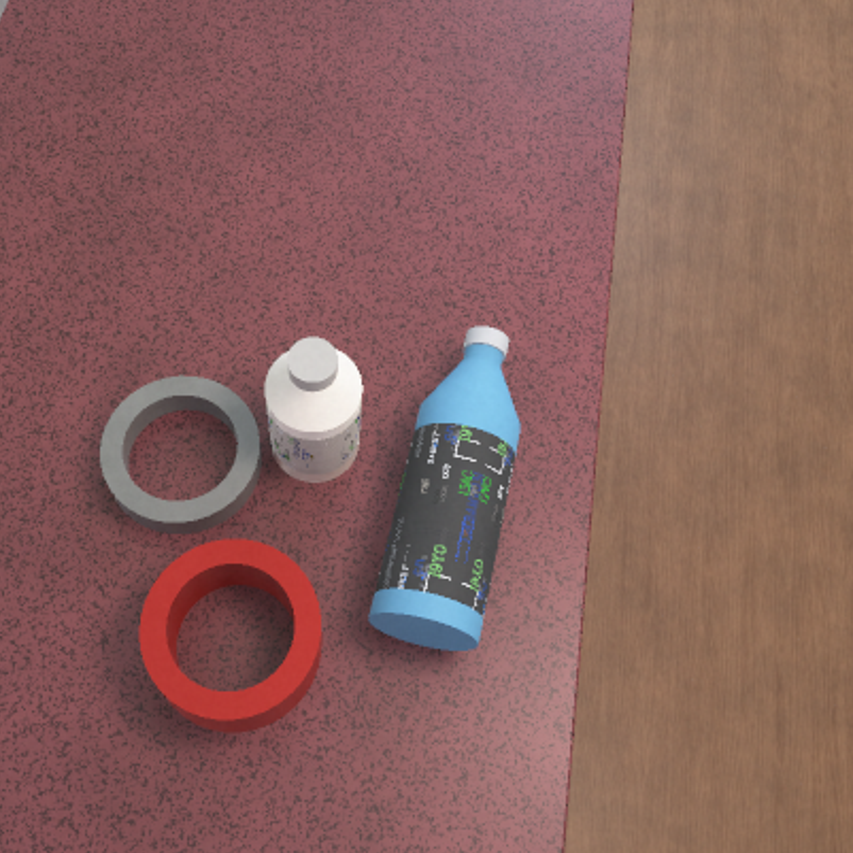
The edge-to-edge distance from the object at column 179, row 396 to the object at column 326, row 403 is 7 millimetres.
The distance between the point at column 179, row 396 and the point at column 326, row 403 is 134 millimetres.
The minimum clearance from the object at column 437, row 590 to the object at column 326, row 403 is 35 millimetres.
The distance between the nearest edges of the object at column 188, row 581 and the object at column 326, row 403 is 63 millimetres.
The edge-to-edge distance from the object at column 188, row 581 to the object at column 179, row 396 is 25 millimetres.
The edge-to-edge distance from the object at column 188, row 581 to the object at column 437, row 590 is 29 millimetres.
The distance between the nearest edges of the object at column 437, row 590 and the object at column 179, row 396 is 96 millimetres.
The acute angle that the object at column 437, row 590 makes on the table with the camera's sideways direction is 78 degrees.
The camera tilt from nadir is 24 degrees.
